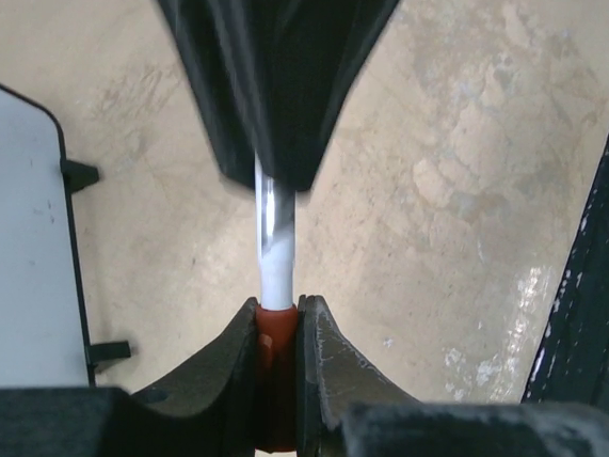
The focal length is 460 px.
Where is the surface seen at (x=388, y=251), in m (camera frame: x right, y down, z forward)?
(0.064, 0.017, 0.350)

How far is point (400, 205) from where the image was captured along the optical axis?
361 mm

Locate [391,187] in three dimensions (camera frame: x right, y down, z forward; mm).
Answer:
(70, -33, 367)

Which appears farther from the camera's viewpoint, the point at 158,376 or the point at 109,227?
the point at 109,227

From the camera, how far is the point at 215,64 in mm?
113

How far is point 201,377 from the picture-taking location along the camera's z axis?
0.081 meters

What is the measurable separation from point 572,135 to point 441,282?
6.67 inches

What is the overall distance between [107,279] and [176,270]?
0.181 feet

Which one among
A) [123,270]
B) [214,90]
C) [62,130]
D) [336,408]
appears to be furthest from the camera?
[62,130]

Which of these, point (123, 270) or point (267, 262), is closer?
point (267, 262)

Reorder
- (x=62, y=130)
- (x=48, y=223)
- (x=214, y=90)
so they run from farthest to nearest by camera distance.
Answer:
(x=62, y=130) > (x=48, y=223) > (x=214, y=90)

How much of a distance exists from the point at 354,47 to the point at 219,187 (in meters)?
0.280

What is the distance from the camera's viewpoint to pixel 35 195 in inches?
13.11

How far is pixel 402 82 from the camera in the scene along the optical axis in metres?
0.398

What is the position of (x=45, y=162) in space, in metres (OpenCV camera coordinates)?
(-0.199, -0.050, 0.353)

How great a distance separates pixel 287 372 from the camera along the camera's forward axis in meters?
0.118

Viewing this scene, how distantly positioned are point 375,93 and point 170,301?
243 millimetres

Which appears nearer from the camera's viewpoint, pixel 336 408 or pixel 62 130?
pixel 336 408

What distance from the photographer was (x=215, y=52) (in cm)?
11.2

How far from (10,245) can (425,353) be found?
0.948 feet

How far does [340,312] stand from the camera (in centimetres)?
33.8

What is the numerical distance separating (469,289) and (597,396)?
10.7cm

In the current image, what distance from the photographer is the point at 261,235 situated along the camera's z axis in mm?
117
